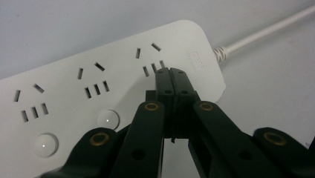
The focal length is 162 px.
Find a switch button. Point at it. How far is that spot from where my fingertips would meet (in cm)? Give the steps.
Where the fingertips would meet: at (171, 91), depth ≈ 11.2 cm
Switch button: at (107, 119), depth ≈ 10.9 cm
Ahead = object depth - fingertip depth = 10.9 - 11.2 = -0.3 cm
Right of the fingertips ≈ -4.3 cm
Down from the fingertips ≈ 1.9 cm
Distance = √(ahead² + right² + down²) = √((-0.3)² + (-4.3)² + 1.9²) = 4.7 cm
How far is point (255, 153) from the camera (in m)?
0.051
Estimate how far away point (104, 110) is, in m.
0.110
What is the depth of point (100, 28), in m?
0.147
